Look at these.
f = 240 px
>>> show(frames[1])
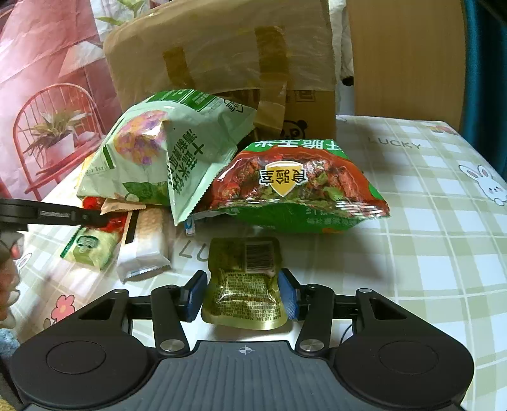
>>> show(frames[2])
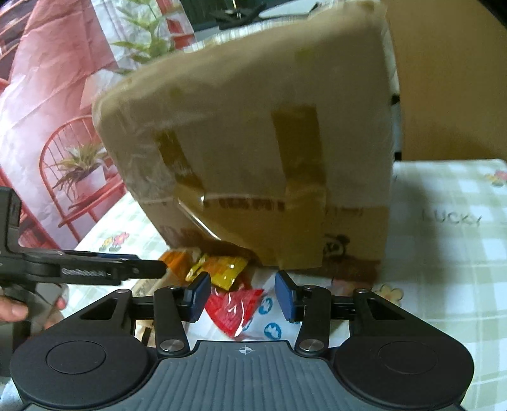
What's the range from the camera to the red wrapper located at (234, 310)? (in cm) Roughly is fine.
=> 23 cm
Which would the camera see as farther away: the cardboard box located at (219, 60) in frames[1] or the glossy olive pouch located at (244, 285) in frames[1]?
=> The cardboard box
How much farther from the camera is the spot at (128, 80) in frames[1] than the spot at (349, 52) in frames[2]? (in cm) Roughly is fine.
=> 16 cm
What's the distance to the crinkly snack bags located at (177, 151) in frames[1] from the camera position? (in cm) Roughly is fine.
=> 16 cm
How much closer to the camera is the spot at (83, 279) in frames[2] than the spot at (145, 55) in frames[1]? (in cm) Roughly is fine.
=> 7 cm
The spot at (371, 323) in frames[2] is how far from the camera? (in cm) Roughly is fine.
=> 6 cm
